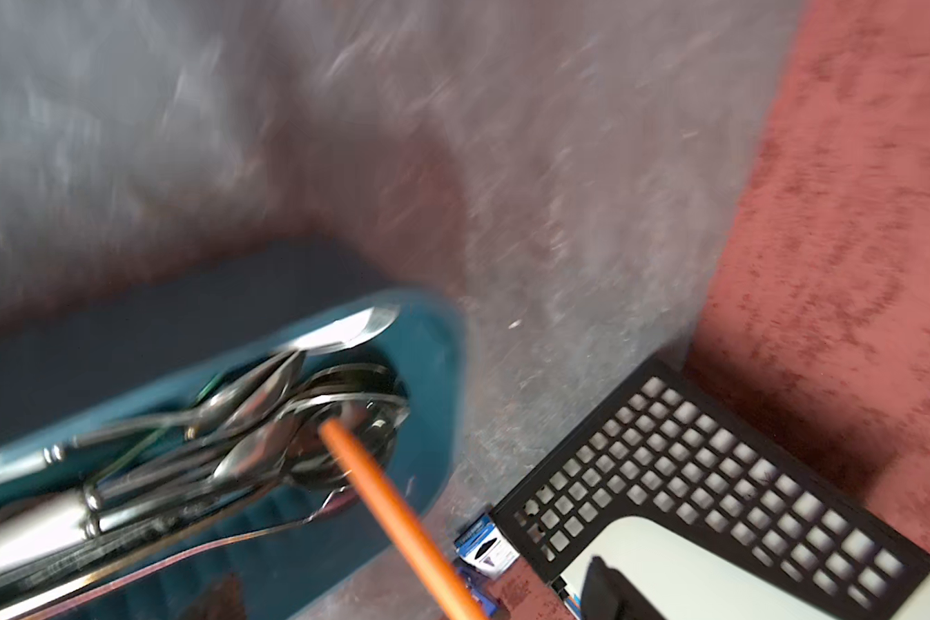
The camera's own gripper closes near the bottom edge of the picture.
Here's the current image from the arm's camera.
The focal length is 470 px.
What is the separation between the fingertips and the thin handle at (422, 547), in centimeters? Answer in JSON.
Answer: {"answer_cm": 3.9}
